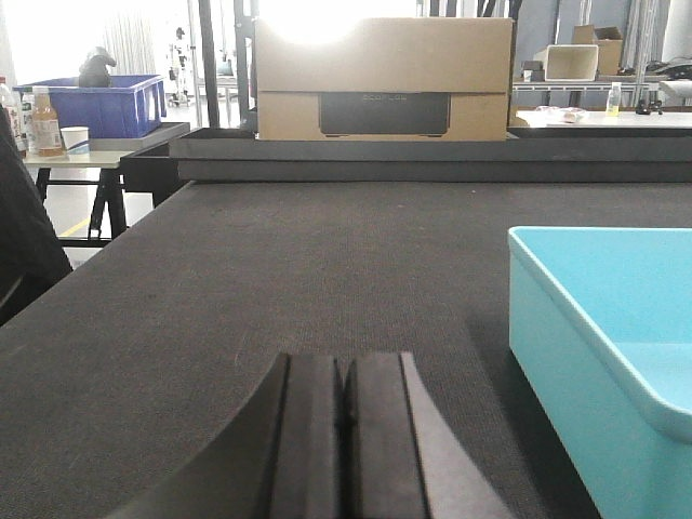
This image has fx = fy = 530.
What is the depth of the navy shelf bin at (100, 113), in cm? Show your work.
Actual size ~ 14.3 cm
Opposite edges: (99, 88), (101, 139)
Size in the image = sqrt((101 - 99)**2 + (139 - 88)**2) = 51 px
Depth = focal length * actual size / size in the image = 530 * 14.3 / 51 = 148.6 cm
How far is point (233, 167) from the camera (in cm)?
101.0
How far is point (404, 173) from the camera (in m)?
0.993
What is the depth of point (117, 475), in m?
0.322
